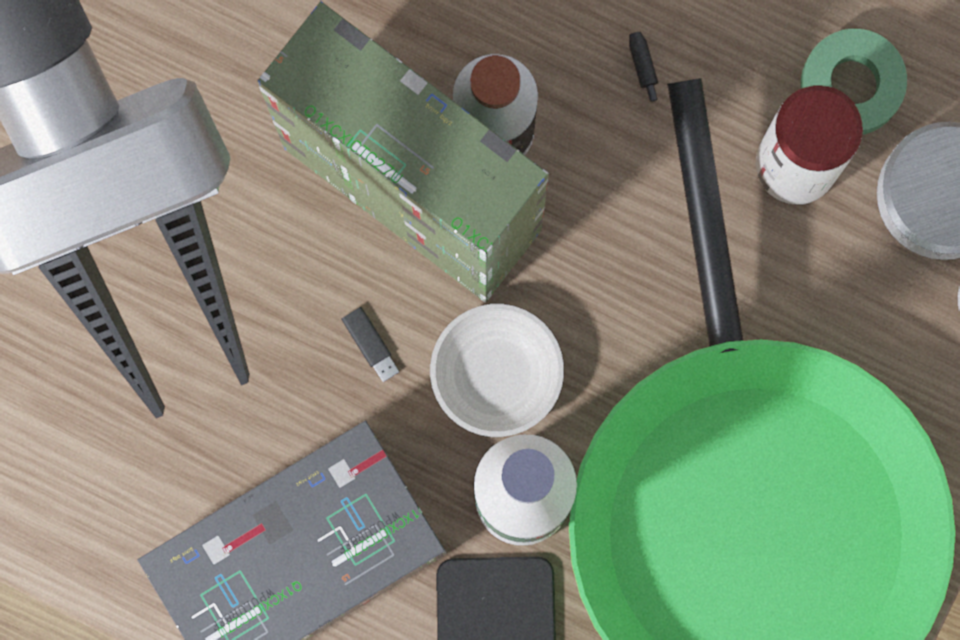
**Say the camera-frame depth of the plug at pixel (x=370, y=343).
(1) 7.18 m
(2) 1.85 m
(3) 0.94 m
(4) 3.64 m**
2

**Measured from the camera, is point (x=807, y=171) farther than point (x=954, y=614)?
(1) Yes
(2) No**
2

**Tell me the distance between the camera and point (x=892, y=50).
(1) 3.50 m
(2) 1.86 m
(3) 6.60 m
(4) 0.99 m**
2

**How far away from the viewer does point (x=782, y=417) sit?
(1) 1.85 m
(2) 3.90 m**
1

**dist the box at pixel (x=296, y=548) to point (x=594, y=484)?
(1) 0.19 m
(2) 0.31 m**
1

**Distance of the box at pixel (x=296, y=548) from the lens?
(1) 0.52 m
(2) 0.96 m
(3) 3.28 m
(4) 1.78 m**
4

